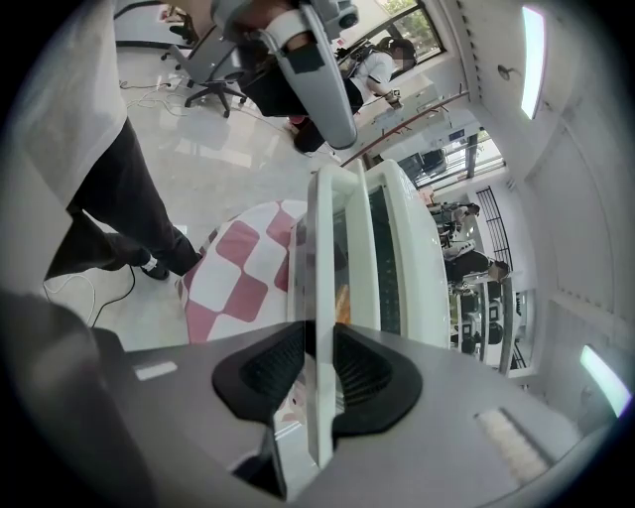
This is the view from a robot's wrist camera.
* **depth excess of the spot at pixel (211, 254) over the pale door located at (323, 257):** 12.5cm
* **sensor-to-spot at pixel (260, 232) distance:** 30.7cm
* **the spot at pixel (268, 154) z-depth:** 127.2cm
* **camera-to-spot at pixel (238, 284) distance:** 25.5cm
